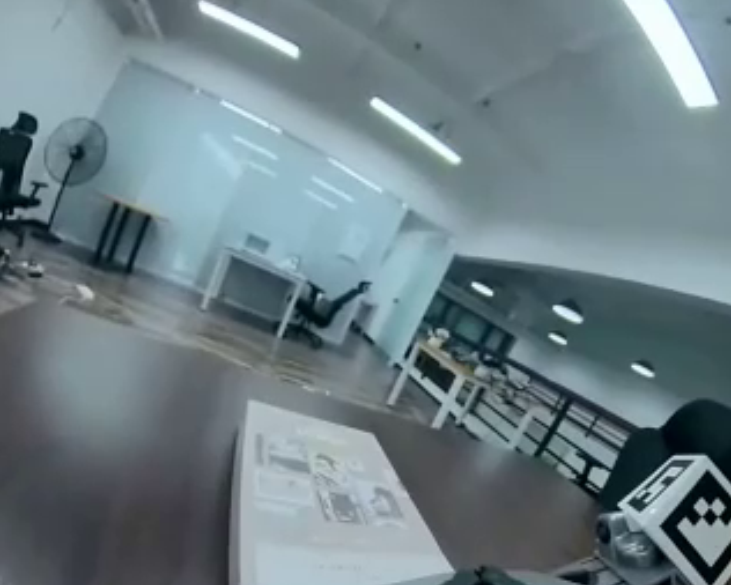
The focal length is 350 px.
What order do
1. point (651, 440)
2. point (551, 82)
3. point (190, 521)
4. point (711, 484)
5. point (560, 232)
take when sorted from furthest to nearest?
1. point (560, 232)
2. point (551, 82)
3. point (651, 440)
4. point (190, 521)
5. point (711, 484)

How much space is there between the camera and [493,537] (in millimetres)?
350

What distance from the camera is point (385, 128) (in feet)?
16.507

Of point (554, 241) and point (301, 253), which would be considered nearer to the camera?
point (554, 241)

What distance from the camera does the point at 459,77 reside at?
396.9 centimetres

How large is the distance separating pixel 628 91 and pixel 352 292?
3.750 m

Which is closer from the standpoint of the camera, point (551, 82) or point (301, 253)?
point (551, 82)

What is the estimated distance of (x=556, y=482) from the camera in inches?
26.67

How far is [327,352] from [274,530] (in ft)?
14.510

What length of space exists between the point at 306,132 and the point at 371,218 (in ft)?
4.645

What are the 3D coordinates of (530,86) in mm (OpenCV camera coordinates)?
(1538, -2242, 3343)

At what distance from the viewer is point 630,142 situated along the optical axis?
9.359 ft

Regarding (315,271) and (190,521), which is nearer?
(190,521)

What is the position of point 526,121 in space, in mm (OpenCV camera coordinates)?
(1704, -2080, 3804)

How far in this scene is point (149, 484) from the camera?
10.05 inches

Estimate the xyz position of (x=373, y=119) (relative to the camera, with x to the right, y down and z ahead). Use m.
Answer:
(0.030, -2.408, 4.996)

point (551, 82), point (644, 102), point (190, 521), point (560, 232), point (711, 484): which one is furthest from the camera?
point (560, 232)

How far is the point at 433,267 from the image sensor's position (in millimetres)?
5400

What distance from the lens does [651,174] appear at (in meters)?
2.723

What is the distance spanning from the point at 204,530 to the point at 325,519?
0.095 m

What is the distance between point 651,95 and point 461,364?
2.837 metres

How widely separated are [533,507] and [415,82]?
5119 mm

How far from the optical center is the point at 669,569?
0.335ft
